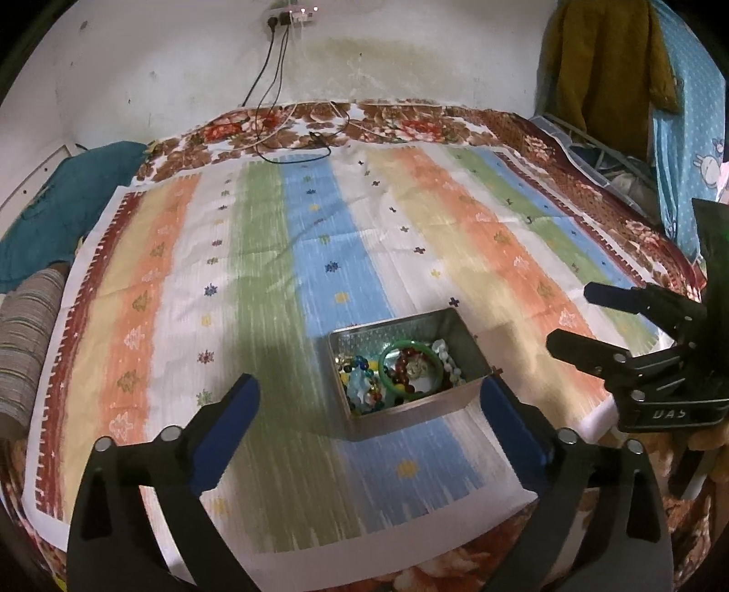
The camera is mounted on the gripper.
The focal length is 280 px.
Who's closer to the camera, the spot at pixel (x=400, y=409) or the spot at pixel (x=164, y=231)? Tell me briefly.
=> The spot at pixel (x=400, y=409), by the look of it.
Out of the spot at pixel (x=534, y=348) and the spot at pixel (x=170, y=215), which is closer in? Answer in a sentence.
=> The spot at pixel (x=534, y=348) is nearer.
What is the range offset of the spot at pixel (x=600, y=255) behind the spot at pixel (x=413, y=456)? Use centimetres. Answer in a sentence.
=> Depth difference is 27 cm.
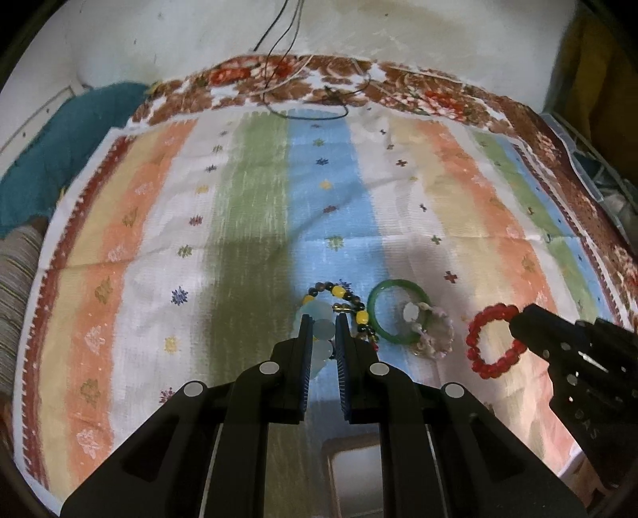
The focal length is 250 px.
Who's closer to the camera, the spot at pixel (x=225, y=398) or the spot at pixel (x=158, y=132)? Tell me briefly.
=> The spot at pixel (x=225, y=398), by the look of it.
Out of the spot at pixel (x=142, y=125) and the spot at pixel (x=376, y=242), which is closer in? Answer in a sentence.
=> The spot at pixel (x=376, y=242) is nearer.
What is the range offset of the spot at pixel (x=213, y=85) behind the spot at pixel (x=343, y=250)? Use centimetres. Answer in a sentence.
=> Depth difference is 25 cm.
